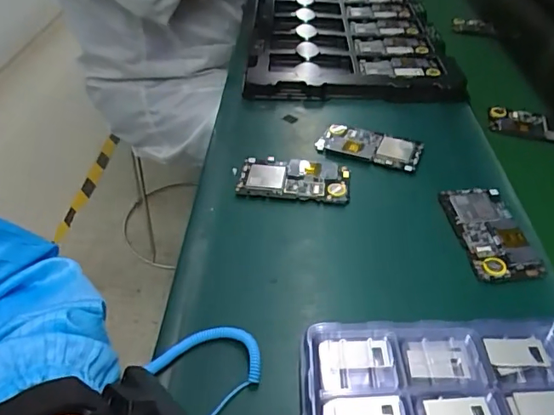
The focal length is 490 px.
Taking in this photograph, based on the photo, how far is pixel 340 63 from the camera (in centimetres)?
78.4

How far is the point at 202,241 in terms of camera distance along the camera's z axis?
1.622 feet

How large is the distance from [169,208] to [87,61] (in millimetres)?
651

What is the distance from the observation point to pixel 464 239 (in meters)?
0.491

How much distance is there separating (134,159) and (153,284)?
0.391 m

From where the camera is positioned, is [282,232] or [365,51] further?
[365,51]

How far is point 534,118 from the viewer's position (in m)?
0.673

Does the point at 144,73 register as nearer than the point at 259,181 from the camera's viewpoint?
No

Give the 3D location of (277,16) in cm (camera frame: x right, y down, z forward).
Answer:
(0.2, -36.3, 90.2)

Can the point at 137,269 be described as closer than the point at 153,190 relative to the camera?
Yes

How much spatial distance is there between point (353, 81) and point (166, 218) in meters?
0.923

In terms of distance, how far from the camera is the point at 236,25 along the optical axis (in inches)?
38.23

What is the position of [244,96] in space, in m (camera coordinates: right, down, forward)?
(-0.046, -0.161, 0.695)

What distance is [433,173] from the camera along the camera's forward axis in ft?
1.899

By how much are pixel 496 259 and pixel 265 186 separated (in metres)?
0.251

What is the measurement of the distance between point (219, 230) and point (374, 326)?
19.9 centimetres

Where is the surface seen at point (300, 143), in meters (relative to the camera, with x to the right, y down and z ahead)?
(0.031, -0.083, 0.618)

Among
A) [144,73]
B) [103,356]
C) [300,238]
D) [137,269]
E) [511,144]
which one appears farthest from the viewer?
[137,269]

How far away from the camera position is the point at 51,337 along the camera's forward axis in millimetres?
259

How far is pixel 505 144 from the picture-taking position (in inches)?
26.26

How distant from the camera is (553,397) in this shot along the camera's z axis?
0.342 m

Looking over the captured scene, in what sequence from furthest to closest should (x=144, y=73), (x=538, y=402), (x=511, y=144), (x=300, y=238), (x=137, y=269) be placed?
1. (x=137, y=269)
2. (x=144, y=73)
3. (x=511, y=144)
4. (x=300, y=238)
5. (x=538, y=402)

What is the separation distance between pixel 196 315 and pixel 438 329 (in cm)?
20.8
